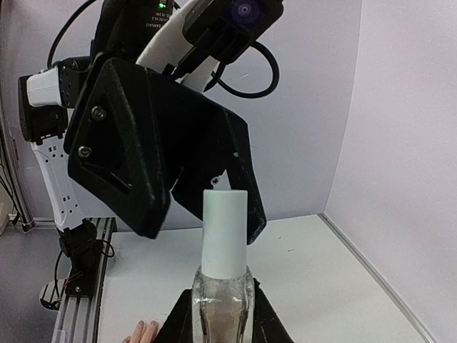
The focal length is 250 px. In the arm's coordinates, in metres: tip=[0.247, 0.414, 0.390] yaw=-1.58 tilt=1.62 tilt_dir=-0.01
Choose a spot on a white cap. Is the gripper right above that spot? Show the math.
White cap: at (224, 206)
Spot straight below the gripper: (228, 295)
Offset right in the picture ~ -0.005 m
Offset up in the picture ~ 0.001 m
Picture right, in the arm's axes = (cos(yaw), sin(yaw)) = (cos(-1.58), sin(-1.58)) = (-0.009, -1.000)
Picture up, in the arm's axes = (-sin(yaw), cos(yaw)) = (1.000, -0.009)
Move = offset right * picture right + offset up * picture up = -0.005 * (-0.009, -1.000) + 0.001 * (1.000, -0.009) = (0.001, 0.005) m
Target = tip + move = (0.247, 0.414) + (0.001, 0.005) = (0.248, 0.419) m
Length of the move = sqrt(0.001**2 + 0.005**2) = 0.005 m
Lined up (within 0.02 m)? 0.005 < 0.02, so yes
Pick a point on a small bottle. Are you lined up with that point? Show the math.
Small bottle: at (223, 292)
Spot straight below the gripper: (228, 295)
Offset right in the picture ~ -0.004 m
Offset up in the picture ~ -0.013 m
Picture right, in the arm's axes = (cos(yaw), sin(yaw)) = (cos(-1.58), sin(-1.58)) = (-0.009, -1.000)
Picture up, in the arm's axes = (-sin(yaw), cos(yaw)) = (1.000, -0.009)
Move = offset right * picture right + offset up * picture up = -0.004 * (-0.009, -1.000) + (-0.013) * (1.000, -0.009) = (-0.013, 0.004) m
Target = tip + move = (0.247, 0.414) + (-0.013, 0.004) = (0.234, 0.418) m
Length of the move = sqrt((-0.013)**2 + 0.004**2) = 0.014 m
Lined up (within 0.02 m)? 0.014 < 0.02, so yes
